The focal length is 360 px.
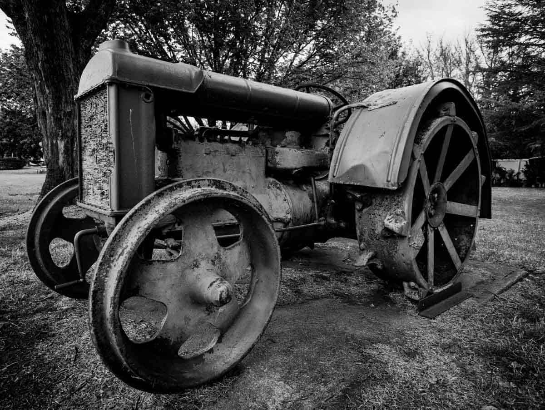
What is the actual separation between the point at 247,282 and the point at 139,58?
2.12m

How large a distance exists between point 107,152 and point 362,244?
5.72 ft

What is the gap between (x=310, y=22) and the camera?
962 cm

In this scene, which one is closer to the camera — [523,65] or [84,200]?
[84,200]

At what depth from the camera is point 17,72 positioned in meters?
14.2

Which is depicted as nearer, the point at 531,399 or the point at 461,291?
the point at 531,399

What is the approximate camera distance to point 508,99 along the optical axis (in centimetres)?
1388

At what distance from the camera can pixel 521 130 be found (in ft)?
45.4

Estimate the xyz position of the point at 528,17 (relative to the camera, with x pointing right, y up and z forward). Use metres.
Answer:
(8.79, 6.46, 12.46)

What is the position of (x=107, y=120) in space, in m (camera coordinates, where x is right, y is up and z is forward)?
(-0.84, 0.43, 1.84)

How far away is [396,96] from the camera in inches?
98.3

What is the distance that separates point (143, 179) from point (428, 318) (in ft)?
6.84

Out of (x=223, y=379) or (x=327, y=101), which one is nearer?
(x=223, y=379)

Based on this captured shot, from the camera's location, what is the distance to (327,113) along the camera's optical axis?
2936mm

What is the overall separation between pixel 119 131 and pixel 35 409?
1278mm

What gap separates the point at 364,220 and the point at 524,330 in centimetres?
123

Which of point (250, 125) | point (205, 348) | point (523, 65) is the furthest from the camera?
point (523, 65)

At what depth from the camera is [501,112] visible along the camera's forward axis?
13859 mm

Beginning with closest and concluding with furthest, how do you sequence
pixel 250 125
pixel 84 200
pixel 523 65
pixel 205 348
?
1. pixel 205 348
2. pixel 84 200
3. pixel 250 125
4. pixel 523 65

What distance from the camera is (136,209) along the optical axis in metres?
1.44

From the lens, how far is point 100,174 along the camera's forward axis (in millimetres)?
2008

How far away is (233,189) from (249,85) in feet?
3.15

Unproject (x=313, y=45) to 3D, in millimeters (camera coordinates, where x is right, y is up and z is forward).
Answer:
(1169, 4583, 10430)
